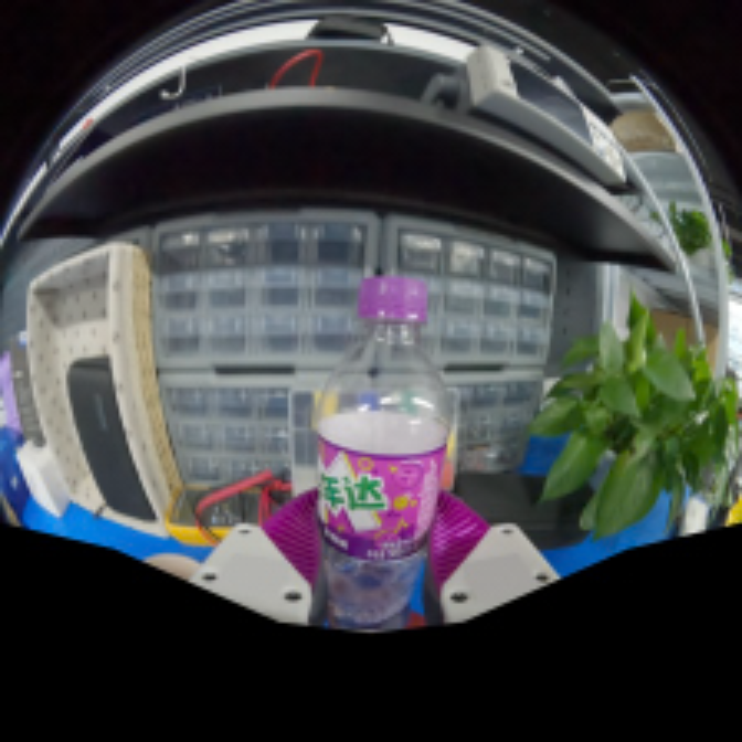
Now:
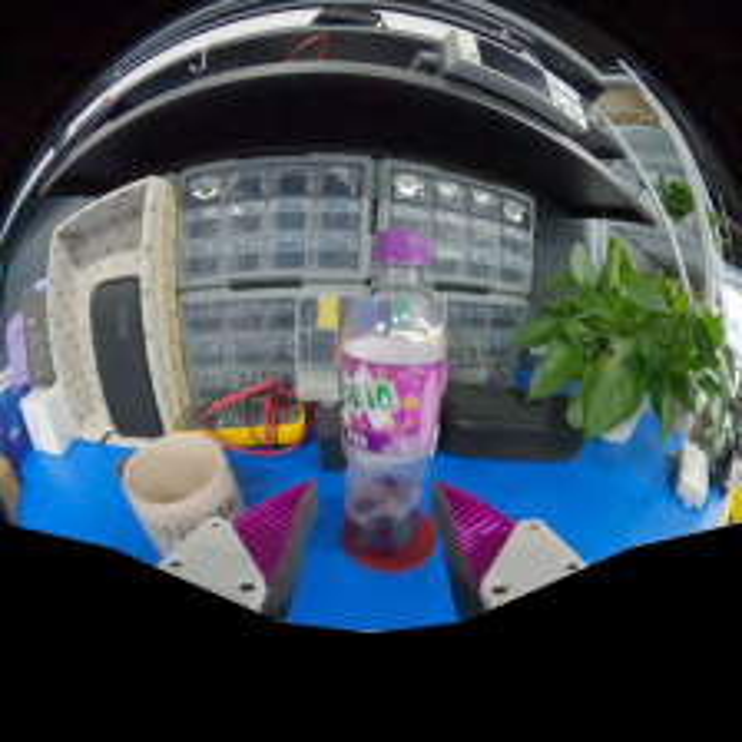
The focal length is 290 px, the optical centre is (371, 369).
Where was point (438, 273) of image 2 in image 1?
[450, 353]
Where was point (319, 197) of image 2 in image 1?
[313, 265]
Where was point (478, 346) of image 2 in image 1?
[489, 424]
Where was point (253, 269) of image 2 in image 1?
[239, 352]
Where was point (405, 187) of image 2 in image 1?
[415, 251]
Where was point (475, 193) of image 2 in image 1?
[493, 255]
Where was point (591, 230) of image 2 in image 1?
[604, 273]
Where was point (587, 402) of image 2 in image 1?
[602, 505]
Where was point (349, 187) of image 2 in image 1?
[349, 252]
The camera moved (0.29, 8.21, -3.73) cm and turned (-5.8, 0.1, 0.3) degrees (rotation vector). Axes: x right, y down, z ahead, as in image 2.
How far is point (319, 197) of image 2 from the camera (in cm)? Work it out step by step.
Same point in image 1: (313, 265)
Lens distortion: too large to triangulate
Estimated depth ≈ 32.8 cm
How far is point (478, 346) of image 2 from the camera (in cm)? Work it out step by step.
Same point in image 1: (489, 424)
Lens distortion: too large to triangulate
Estimated depth ≈ 45.9 cm
